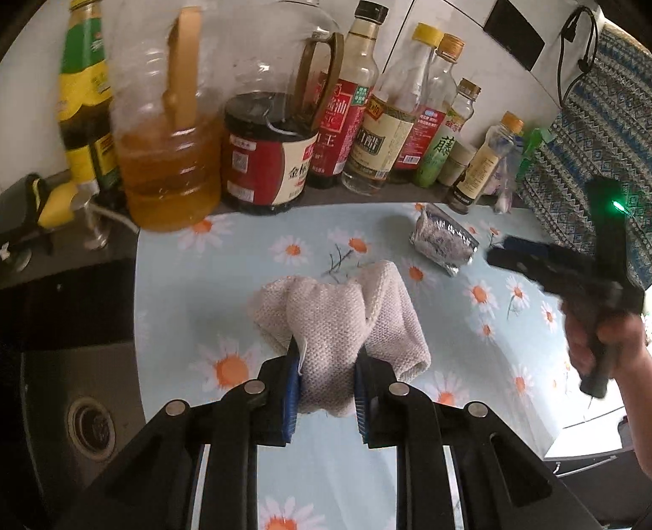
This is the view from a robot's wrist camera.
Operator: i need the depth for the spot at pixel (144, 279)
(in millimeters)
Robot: around 200 millimetres
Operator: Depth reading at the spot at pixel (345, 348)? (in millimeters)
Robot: around 101 millimetres
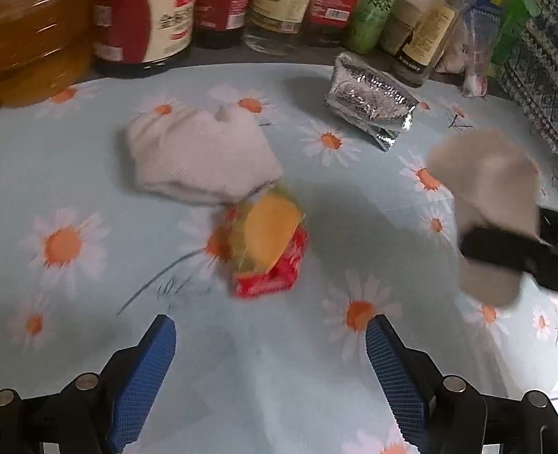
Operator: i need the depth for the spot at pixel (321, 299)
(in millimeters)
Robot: around 190 millimetres
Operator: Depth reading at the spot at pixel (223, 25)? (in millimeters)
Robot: around 267 millimetres
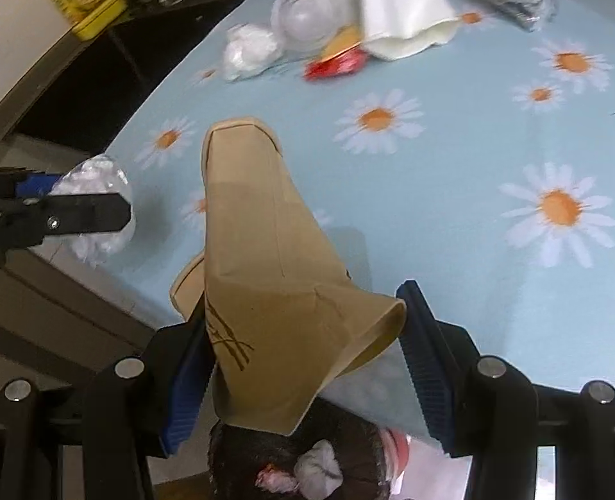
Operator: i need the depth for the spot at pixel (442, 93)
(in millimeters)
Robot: around 242 millimetres
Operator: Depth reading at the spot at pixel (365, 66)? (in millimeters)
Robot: around 282 millimetres
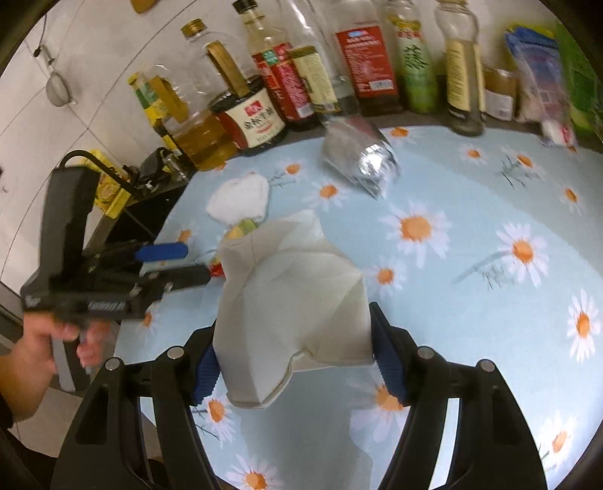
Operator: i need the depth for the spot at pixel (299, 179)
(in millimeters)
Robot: around 275 millimetres
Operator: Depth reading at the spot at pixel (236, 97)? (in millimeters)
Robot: around 272 millimetres
